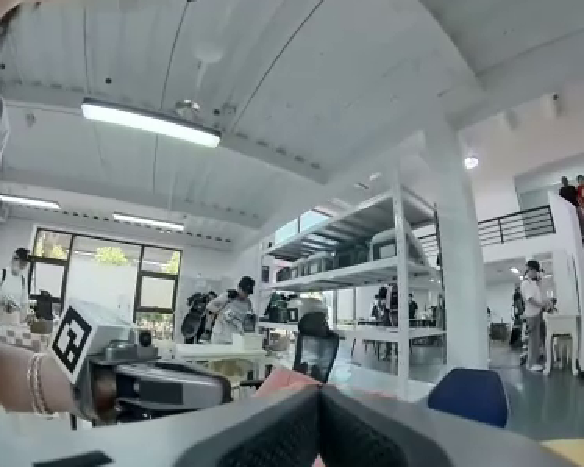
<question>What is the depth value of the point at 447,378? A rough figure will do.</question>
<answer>The depth is 98 cm.</answer>
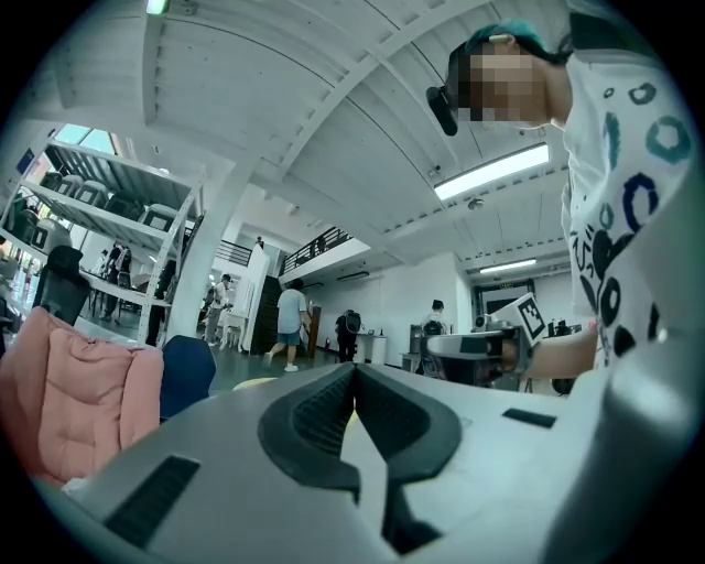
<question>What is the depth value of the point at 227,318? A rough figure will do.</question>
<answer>The depth is 295 cm.</answer>
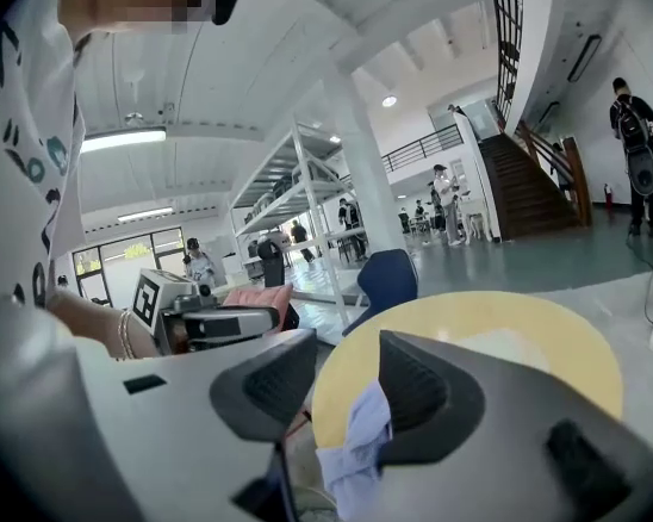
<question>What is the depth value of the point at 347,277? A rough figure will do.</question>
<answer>The depth is 169 cm.</answer>
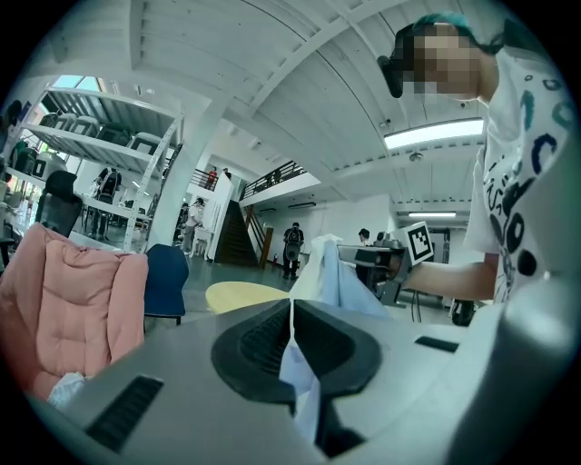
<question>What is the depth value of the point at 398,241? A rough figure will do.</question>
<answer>The depth is 22 cm.</answer>
